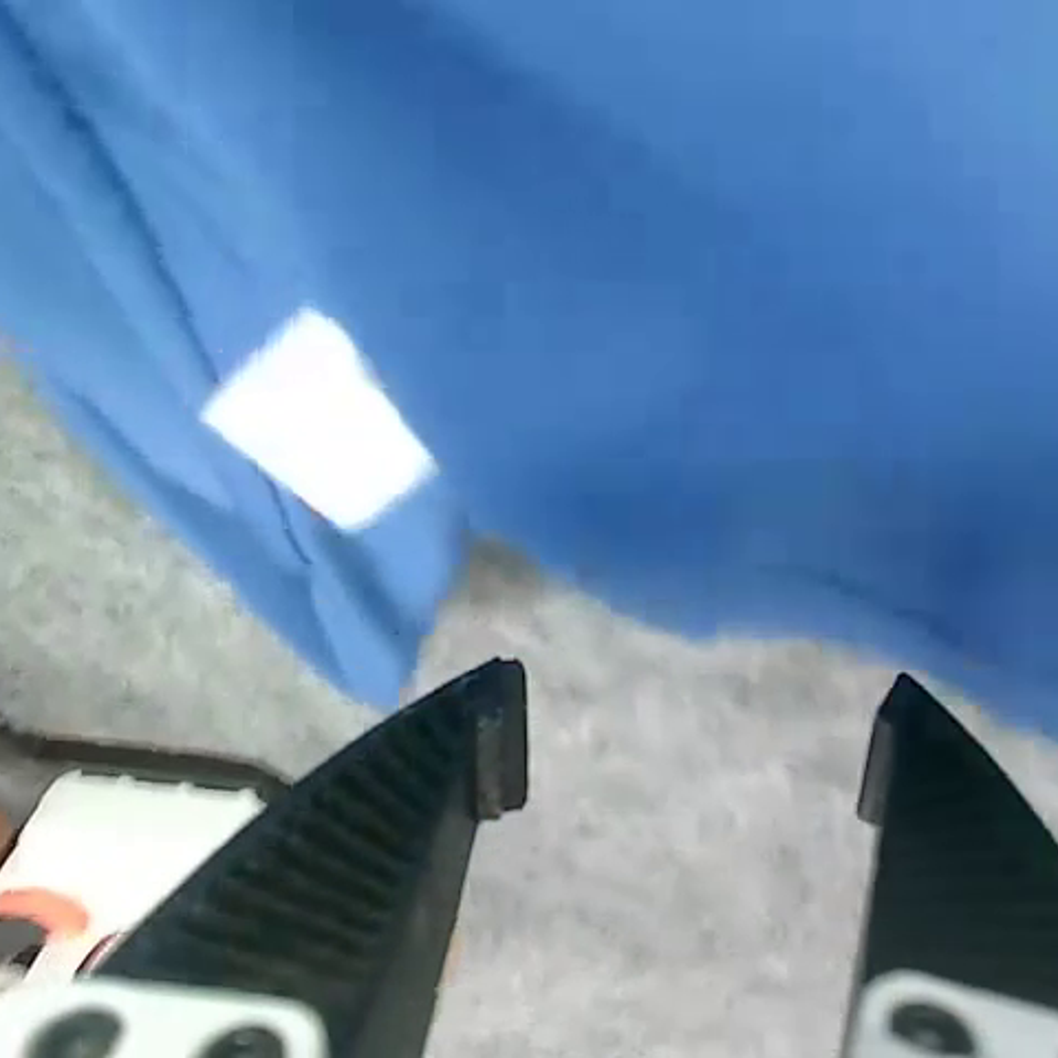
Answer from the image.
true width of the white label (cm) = 3.2
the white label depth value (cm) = 15.5
